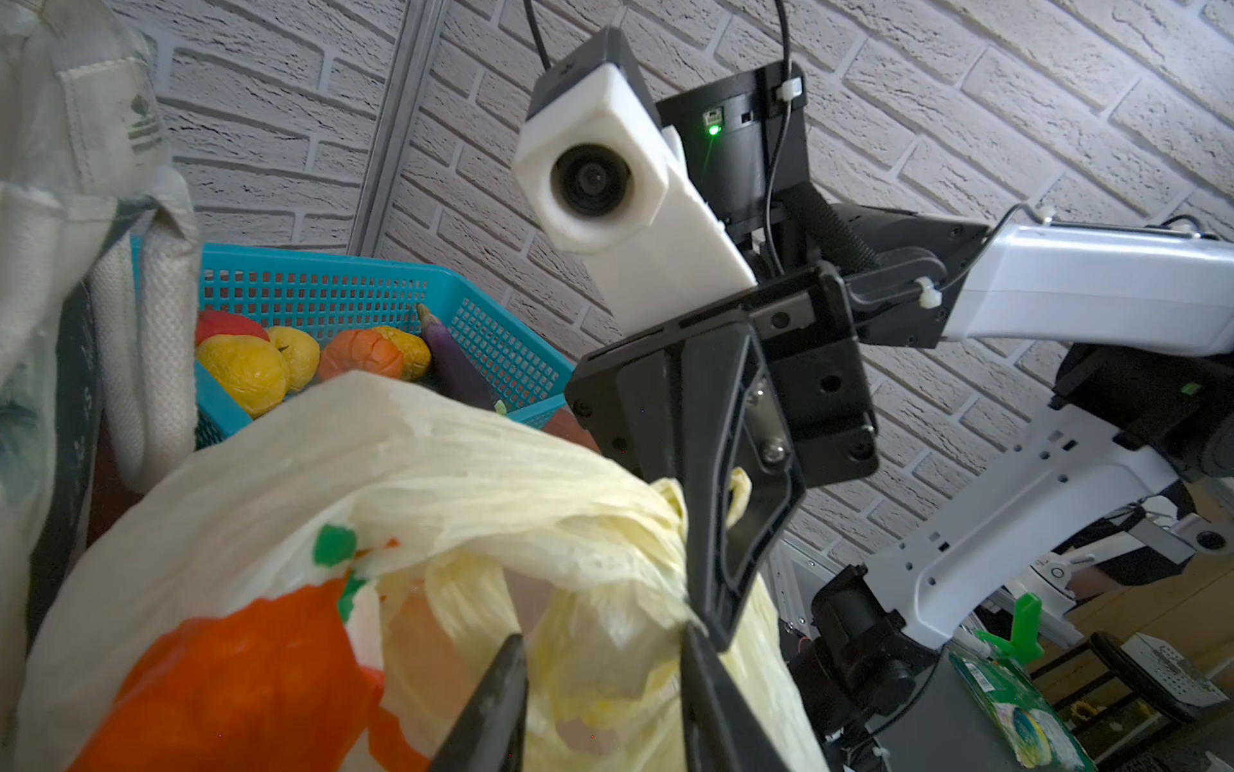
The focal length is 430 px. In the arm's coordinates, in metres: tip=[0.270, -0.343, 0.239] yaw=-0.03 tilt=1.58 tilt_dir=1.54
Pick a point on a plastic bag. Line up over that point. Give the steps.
Plastic bag: at (546, 526)
Going straight down, the gripper lands at: (602, 653)
Gap right in the image ≈ -0.021 m
Gap up in the image ≈ 0.009 m
Image right, in the arm's axes = (cos(yaw), sin(yaw)) = (cos(-0.03), sin(-0.03)) = (1.000, -0.030)
Image up, in the arm's axes = (-sin(yaw), cos(yaw)) = (0.030, 1.000)
Move = gap right × image right + gap up × image up = -0.021 × (1.000, -0.030) + 0.009 × (0.030, 1.000) = (-0.021, 0.010) m
Goal = tip + move = (0.270, -0.343) + (-0.021, 0.010) = (0.249, -0.333) m
Length of the move = √((-0.021)² + 0.010²) = 0.023 m
Already lined up (within 0.02 m)? 0.023 ≥ 0.02, so no
